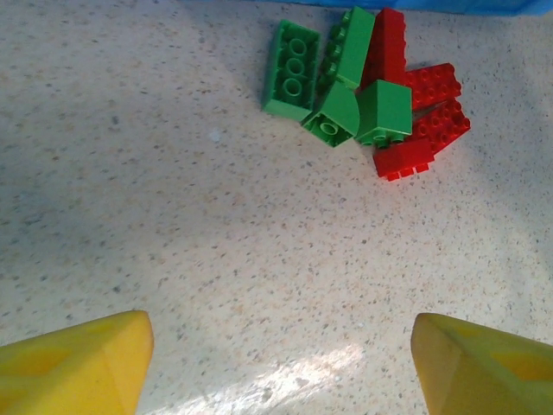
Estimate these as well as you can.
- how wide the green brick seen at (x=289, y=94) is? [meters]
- 0.035m
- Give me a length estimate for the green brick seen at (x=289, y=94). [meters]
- 0.067m
